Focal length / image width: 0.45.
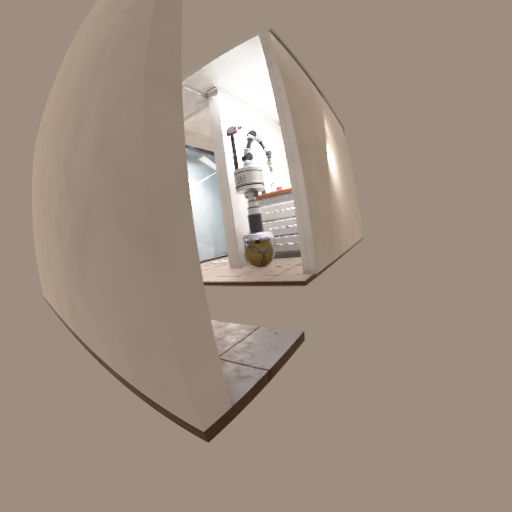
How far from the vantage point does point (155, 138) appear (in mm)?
348

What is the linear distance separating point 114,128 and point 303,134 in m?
1.909

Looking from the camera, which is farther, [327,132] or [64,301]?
[327,132]

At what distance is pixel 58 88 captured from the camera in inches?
40.29

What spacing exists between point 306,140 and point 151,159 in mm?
1987

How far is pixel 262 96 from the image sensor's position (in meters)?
3.032

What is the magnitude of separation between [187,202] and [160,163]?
0.090m

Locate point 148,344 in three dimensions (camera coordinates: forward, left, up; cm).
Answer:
(41.5, 22.1, -18.2)

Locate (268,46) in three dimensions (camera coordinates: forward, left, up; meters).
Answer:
(1.651, -0.126, 2.116)

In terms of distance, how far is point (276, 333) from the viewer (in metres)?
0.854

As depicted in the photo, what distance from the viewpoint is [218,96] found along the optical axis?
263.6 centimetres

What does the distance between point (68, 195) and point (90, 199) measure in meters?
0.325

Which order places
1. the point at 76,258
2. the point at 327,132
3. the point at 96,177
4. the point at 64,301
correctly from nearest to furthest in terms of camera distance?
the point at 96,177 < the point at 76,258 < the point at 64,301 < the point at 327,132

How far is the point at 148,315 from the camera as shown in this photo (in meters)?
0.389

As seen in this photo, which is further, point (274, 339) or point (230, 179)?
point (230, 179)

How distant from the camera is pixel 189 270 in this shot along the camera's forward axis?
1.335 ft

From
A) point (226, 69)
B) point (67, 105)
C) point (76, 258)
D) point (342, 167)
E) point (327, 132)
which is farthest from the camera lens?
point (342, 167)

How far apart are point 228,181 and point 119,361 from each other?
251.8 cm

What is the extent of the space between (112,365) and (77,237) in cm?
45.4

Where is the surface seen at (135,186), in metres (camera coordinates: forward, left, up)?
(0.351, 0.209, 0.121)

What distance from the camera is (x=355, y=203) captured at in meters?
4.287

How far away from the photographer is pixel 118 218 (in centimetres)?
40.3

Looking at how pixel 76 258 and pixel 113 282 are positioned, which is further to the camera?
pixel 76 258
